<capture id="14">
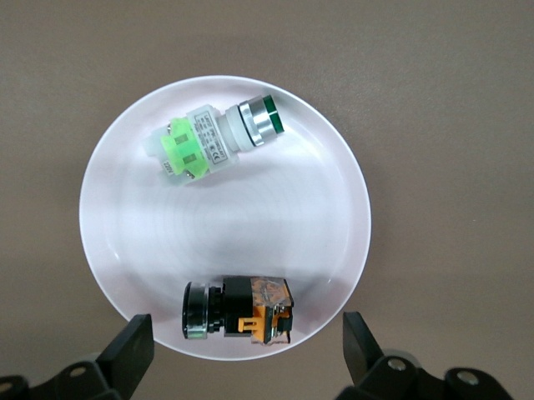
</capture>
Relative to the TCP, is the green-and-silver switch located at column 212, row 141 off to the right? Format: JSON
{"answer": false}
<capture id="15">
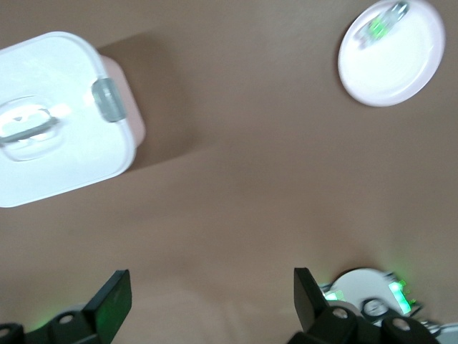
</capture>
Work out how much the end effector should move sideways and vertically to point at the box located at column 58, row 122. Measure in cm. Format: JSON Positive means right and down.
{"right_cm": -27, "down_cm": -11}
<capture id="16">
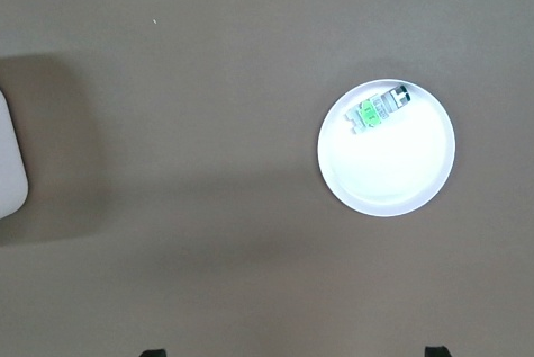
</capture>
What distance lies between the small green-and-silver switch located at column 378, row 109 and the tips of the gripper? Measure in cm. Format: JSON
{"answer_cm": 44}
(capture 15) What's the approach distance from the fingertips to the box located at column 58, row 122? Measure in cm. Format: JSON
{"answer_cm": 30}
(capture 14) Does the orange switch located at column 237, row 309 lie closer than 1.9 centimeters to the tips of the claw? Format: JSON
{"answer": false}
